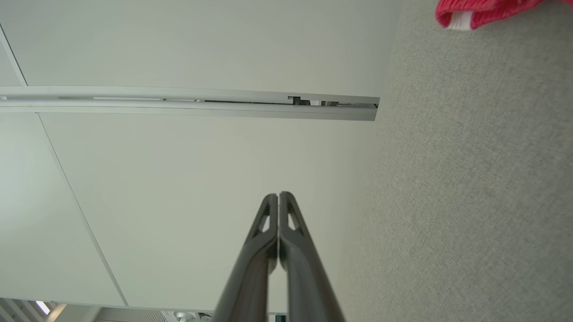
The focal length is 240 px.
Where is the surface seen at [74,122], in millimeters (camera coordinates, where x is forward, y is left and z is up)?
(571, 537, 98)

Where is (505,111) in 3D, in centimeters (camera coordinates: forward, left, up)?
(15.5, -14.0, 3.2)

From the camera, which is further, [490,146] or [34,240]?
[34,240]

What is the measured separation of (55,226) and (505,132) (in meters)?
1.106

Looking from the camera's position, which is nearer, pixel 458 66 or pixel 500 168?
pixel 500 168

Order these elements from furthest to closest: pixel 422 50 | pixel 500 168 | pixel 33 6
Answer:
1. pixel 33 6
2. pixel 422 50
3. pixel 500 168

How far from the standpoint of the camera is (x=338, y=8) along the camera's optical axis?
492 mm

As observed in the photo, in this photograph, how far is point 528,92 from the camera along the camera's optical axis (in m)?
0.140

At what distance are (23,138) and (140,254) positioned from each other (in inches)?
19.51

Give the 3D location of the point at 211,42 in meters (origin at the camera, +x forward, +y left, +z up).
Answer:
(0.508, 0.164, 0.257)

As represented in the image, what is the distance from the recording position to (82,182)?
0.661 meters

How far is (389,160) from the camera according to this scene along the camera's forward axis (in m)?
0.324

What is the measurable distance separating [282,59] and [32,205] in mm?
886

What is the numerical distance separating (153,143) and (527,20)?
68.4 cm

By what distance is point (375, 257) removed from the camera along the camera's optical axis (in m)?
0.353

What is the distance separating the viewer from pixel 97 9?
18.11 inches

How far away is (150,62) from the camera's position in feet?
1.709

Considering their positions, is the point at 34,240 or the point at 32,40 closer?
the point at 32,40

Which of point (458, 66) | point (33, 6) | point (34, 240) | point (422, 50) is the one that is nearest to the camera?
point (458, 66)

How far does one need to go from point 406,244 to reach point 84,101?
722mm

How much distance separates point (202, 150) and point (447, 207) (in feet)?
1.832

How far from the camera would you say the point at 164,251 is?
2.677 ft

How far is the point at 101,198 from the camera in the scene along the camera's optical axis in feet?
2.271
